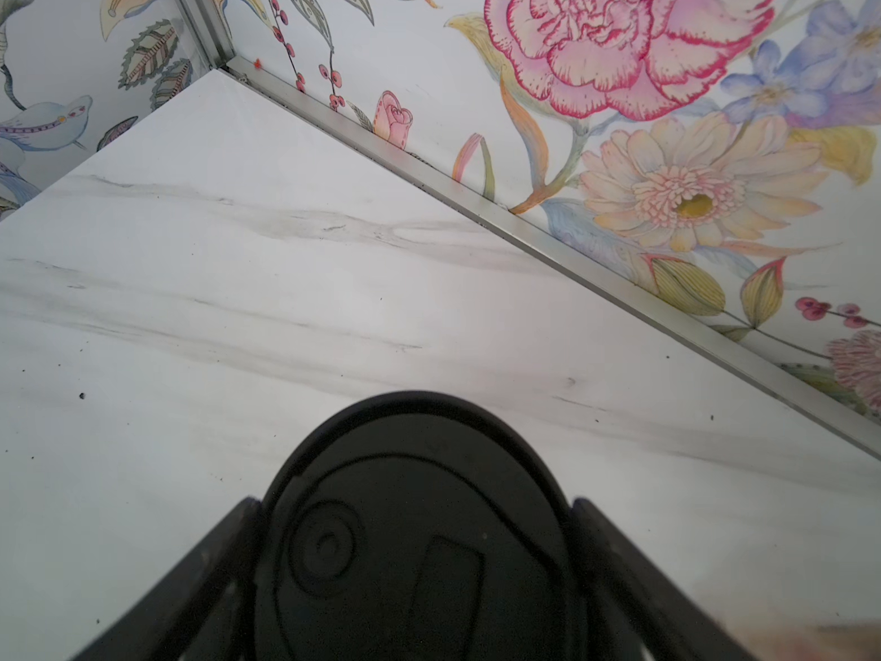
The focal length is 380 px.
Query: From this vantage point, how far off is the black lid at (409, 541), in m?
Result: It's 0.086 meters away.
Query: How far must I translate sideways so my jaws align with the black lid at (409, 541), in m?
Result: Should be 0.001 meters to the left.
